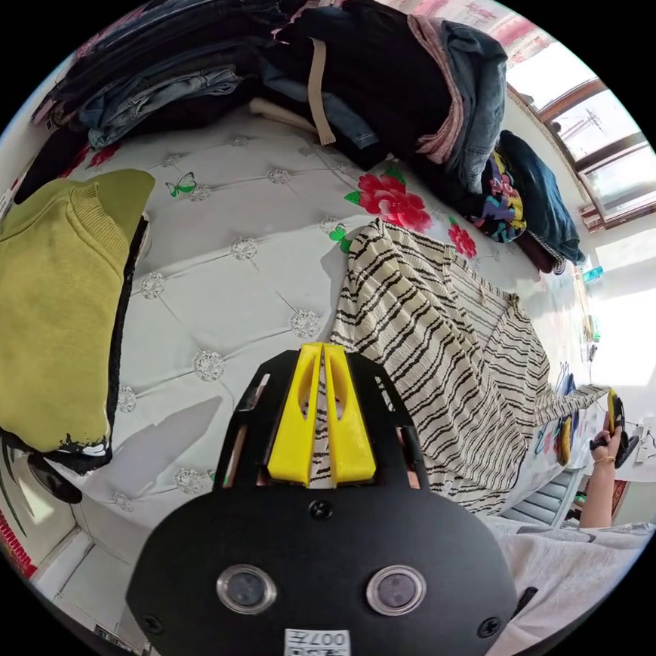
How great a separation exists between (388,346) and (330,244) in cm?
15.7

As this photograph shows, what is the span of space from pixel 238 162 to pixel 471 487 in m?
0.698

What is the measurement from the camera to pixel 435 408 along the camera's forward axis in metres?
0.263

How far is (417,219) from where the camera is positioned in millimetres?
341

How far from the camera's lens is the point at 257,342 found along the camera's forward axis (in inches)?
9.14

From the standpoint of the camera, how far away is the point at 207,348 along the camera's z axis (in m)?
0.215

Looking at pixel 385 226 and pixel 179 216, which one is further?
pixel 385 226

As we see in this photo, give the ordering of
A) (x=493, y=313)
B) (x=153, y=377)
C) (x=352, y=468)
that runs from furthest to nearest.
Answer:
(x=493, y=313) → (x=153, y=377) → (x=352, y=468)

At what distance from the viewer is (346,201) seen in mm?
304

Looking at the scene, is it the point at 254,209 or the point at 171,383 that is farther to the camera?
the point at 254,209

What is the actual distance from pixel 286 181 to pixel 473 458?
553 millimetres

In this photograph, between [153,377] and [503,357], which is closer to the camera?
[153,377]

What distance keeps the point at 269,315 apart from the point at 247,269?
65 mm

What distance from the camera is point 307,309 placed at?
255mm

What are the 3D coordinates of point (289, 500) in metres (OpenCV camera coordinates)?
(-0.010, 0.045, 0.044)

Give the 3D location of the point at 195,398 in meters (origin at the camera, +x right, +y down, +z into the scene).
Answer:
(-0.148, 0.077, 0.201)

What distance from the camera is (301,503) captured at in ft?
0.143

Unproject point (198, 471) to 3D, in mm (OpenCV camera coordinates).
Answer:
(-151, 164, 183)

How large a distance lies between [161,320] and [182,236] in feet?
0.367

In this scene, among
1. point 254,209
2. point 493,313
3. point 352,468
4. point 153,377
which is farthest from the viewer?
point 493,313

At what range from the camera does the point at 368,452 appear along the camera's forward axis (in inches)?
2.48

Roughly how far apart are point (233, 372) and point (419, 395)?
23.6 cm

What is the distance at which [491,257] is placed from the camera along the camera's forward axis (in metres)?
0.399
